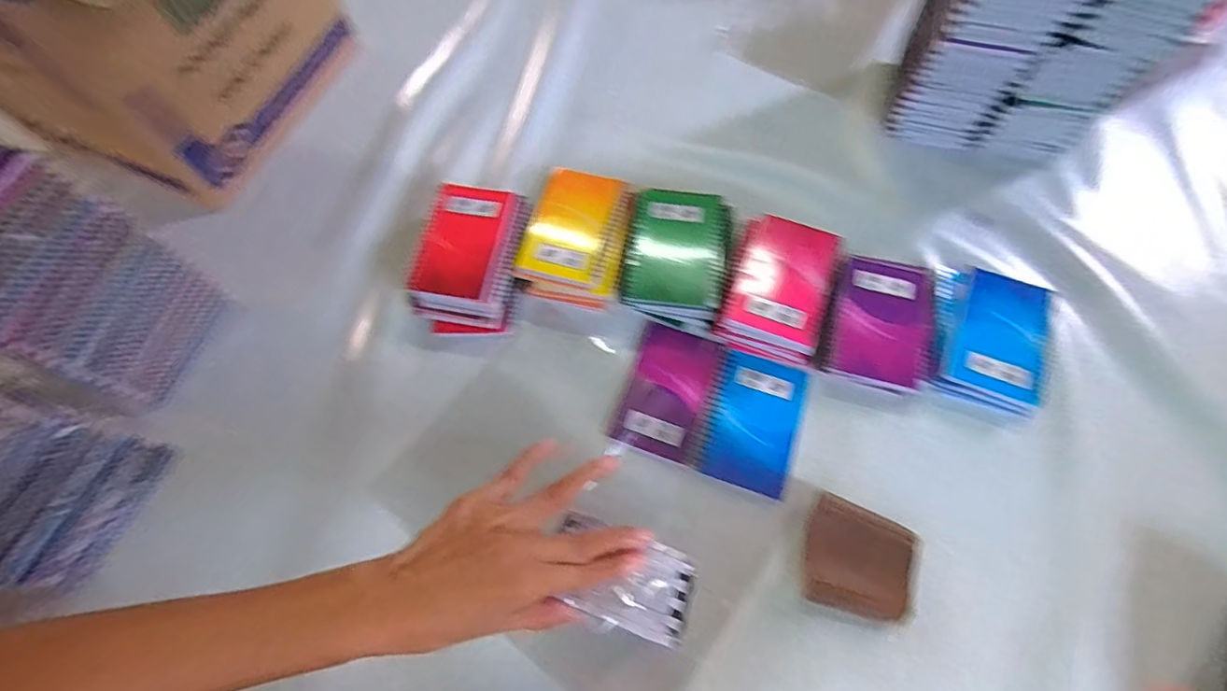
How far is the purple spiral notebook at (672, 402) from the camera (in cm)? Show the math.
Edge pixels: (688, 333), (648, 452)
Physical size ≈ 12.5 cm
Size in pixels = √((688 − 648)² + (452 − 333)²) = 126 px
Focal length ≈ 540 px
Distance from the camera = focal length × physical size ÷ size in pixels = 540 × 12.5 ÷ 126 = 53.6 cm
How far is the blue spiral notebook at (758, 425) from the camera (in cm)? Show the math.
Edge pixels: (771, 361), (735, 486)
Physical size ≈ 12.6 cm
Size in pixels = √((771 − 735)² + (486 − 361)²) = 130 px
Distance from the camera = focal length × physical size ÷ size in pixels = 540 × 12.6 ÷ 130 = 52.3 cm
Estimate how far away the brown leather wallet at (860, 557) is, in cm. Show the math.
Edge pixels: (803, 540), (914, 573)
Physical size ≈ 9.9 cm
Size in pixels = √((914 − 803)² + (573 − 540)²) = 116 px
Distance from the camera = focal length × physical size ÷ size in pixels = 540 × 9.9 ÷ 116 = 46.1 cm
